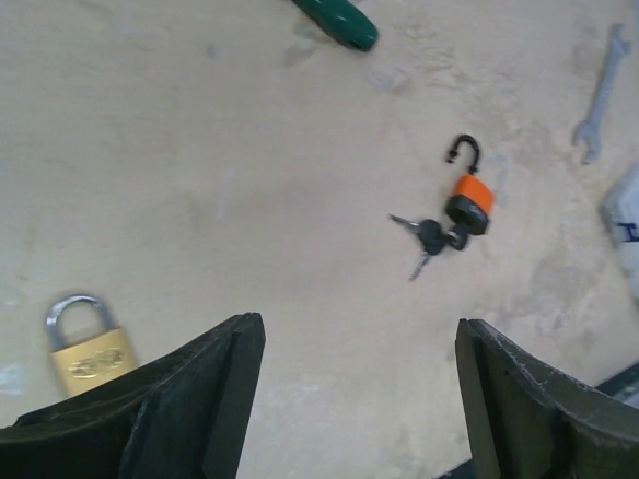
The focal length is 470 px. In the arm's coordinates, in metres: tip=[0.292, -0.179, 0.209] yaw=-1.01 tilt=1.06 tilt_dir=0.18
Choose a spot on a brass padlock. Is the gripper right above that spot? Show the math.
Brass padlock: at (94, 360)
Spot straight below the gripper: (201, 309)
Error right in the picture ~ -0.059 m
Error up in the picture ~ -0.029 m
Picture right, in the arm's axes = (cos(yaw), sin(yaw)) = (cos(-1.01), sin(-1.01)) = (0.532, -0.847)
Picture up, in the arm's axes = (-sin(yaw), cos(yaw)) = (0.847, 0.532)
Move = error right * picture right + error up * picture up = -0.059 * (0.532, -0.847) + (-0.029) * (0.847, 0.532) = (-0.056, 0.035) m
Goal = tip + move = (0.292, -0.179) + (-0.056, 0.035) = (0.236, -0.144) m
Distance to move = sqrt((-0.056)**2 + 0.035**2) = 0.066 m
Lined up (within 0.02 m)? 0.066 >= 0.02, so no
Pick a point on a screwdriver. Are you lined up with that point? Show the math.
Screwdriver: at (343, 21)
Spot straight below the gripper: (201, 309)
Error right in the picture ~ 0.086 m
Error up in the picture ~ 0.218 m
Picture right, in the arm's axes = (cos(yaw), sin(yaw)) = (cos(-1.01), sin(-1.01)) = (0.532, -0.847)
Picture up, in the arm's axes = (-sin(yaw), cos(yaw)) = (0.847, 0.532)
Move = error right * picture right + error up * picture up = 0.086 * (0.532, -0.847) + 0.218 * (0.847, 0.532) = (0.230, 0.043) m
Goal = tip + move = (0.292, -0.179) + (0.230, 0.043) = (0.522, -0.136) m
Distance to move = sqrt(0.230**2 + 0.043**2) = 0.234 m
Lined up (within 0.02 m)? 0.234 >= 0.02, so no
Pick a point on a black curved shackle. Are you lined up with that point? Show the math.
Black curved shackle: at (464, 138)
Spot straight below the gripper: (201, 309)
Error right in the picture ~ 0.236 m
Error up in the picture ~ 0.163 m
Picture right, in the arm's axes = (cos(yaw), sin(yaw)) = (cos(-1.01), sin(-1.01)) = (0.532, -0.847)
Picture up, in the arm's axes = (-sin(yaw), cos(yaw)) = (0.847, 0.532)
Move = error right * picture right + error up * picture up = 0.236 * (0.532, -0.847) + 0.163 * (0.847, 0.532) = (0.264, -0.113) m
Goal = tip + move = (0.292, -0.179) + (0.264, -0.113) = (0.556, -0.292) m
Distance to move = sqrt(0.264**2 + (-0.113)**2) = 0.287 m
Lined up (within 0.02 m)? 0.287 >= 0.02, so no
